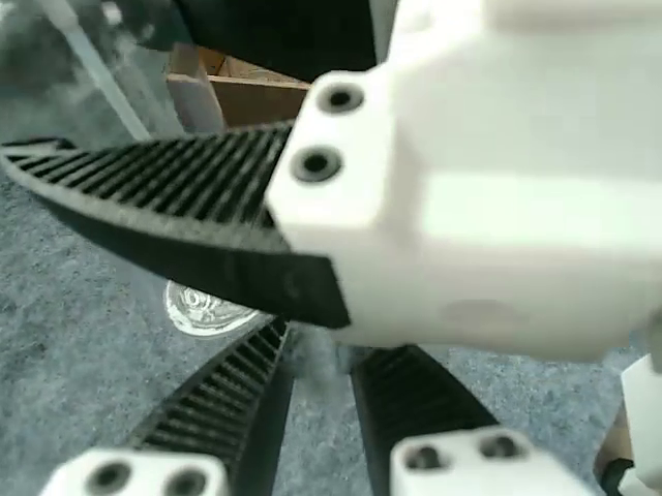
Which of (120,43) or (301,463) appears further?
(301,463)

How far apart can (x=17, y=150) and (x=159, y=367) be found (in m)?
0.134

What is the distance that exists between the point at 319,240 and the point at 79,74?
0.209ft

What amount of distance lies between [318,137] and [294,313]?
0.023 meters

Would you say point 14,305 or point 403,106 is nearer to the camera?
point 403,106

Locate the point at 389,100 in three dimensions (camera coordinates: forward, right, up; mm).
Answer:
(52, 7, 16)

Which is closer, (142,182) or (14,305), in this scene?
(142,182)

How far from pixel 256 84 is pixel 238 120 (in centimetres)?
2.7

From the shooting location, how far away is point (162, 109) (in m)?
0.097

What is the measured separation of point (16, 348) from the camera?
198mm

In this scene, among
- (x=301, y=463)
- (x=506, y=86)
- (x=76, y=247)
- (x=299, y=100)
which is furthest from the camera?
(x=299, y=100)

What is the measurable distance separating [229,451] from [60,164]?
0.055m

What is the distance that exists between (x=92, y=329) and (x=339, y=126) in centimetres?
19.2

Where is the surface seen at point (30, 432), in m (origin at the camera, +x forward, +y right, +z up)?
(0.178, -0.114, -0.071)

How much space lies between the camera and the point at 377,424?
3.55 inches

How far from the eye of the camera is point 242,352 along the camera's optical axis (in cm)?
10.7

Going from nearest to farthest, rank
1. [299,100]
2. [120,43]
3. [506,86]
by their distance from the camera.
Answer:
[506,86] → [120,43] → [299,100]

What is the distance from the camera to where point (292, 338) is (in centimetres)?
11.5

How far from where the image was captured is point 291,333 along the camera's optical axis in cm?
11.5

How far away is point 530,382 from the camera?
0.195 metres

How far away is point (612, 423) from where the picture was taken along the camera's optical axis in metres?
0.186

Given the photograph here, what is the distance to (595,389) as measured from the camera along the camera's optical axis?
0.194 m

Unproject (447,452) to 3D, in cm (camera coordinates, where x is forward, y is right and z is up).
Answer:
(7.5, 1.9, -3.3)
